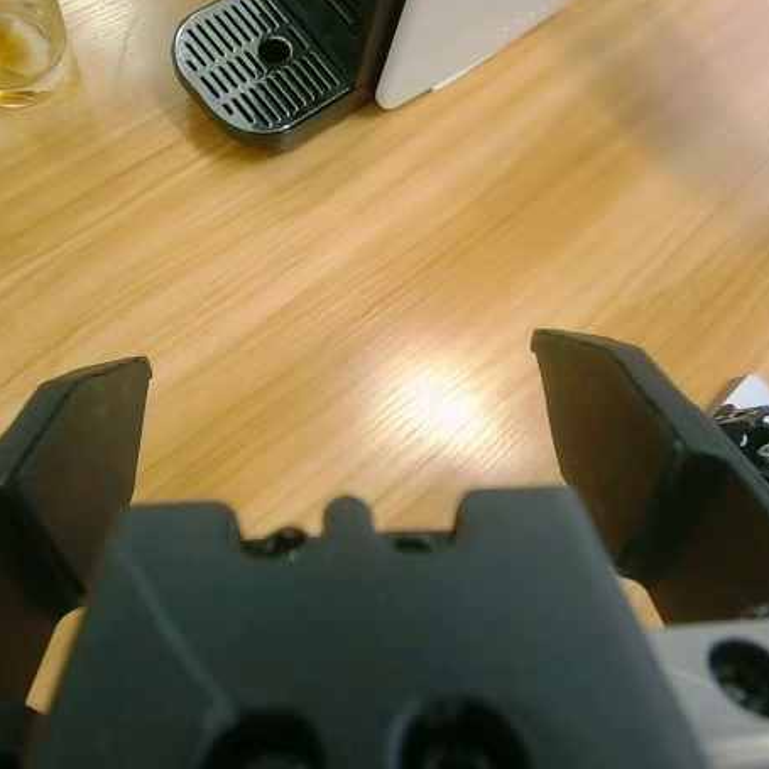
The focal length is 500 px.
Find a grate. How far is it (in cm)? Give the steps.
Position in the image: (262, 97)
Edges: (204, 9), (298, 122)
Size in pixels = sqrt((298 - 204)^2 + (122 - 9)^2) = 147 px
Physical size: about 8.1 cm
Distance from the camera = focal length * physical size / size in pixels = 500 * 8.1 / 147 = 27.6 cm
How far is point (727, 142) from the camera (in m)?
0.366
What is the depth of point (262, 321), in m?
0.279
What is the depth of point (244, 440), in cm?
26.6
